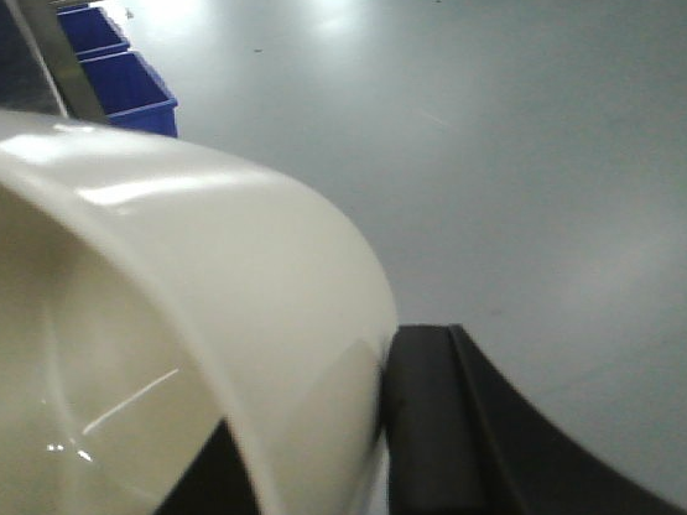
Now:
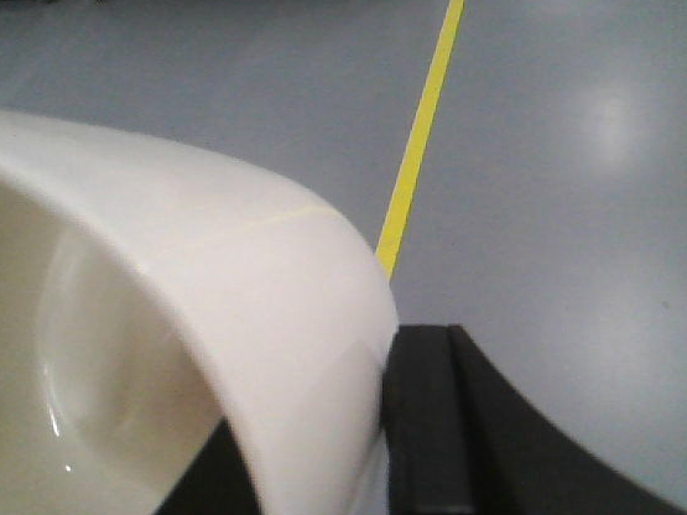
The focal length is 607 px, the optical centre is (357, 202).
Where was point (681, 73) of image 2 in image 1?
out of view
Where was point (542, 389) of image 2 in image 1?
[683, 322]
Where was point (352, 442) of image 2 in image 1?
moved
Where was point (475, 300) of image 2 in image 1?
[626, 237]
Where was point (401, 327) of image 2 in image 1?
on the gripper
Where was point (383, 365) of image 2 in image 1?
moved
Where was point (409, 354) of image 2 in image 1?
on the gripper
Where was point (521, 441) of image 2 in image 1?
on the gripper
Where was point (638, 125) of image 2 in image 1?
out of view
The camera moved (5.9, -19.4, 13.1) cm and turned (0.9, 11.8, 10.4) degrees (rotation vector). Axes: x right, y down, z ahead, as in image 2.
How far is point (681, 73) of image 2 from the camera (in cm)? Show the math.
Match in image 1: out of view, so can't triangulate
Depth by eye ≈ 174.0 cm
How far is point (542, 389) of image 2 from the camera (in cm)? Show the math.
Match in image 1: (683, 322)
Lens distortion: small
Corrected for the turn = (683, 322) rotated by (-0.9, -11.8, -10.4) degrees = (552, 276)
Disparity in y = 276 − 389 = -113 px
Pixels from centre = 276 − 202 = 74 px
Depth = (focal length × move down − pixels from centre × move ahead) ÷ disparity = (607 × (-19.4) − 74 × 13.1) ÷ (-113) = (-11775.8 − 969.4) ÷ (-113) = -12745.2 ÷ (-113) = 112.8 cm
